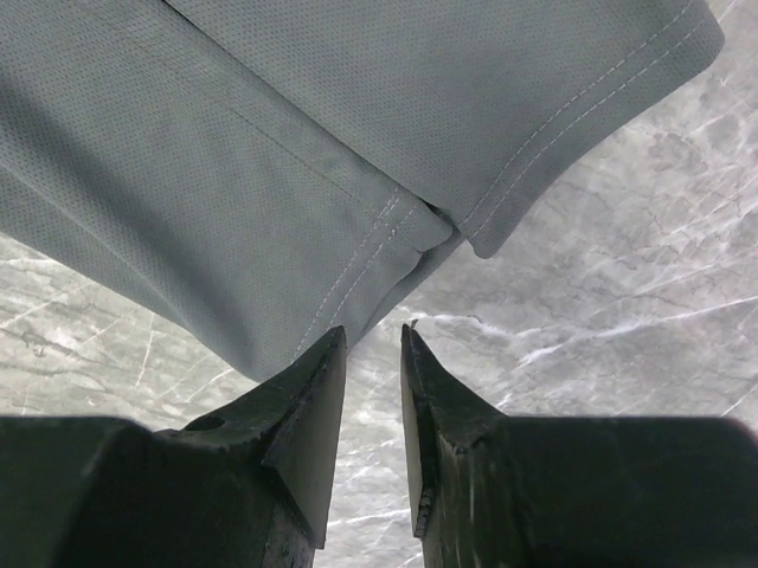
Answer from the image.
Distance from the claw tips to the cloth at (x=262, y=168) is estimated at 72 millimeters.
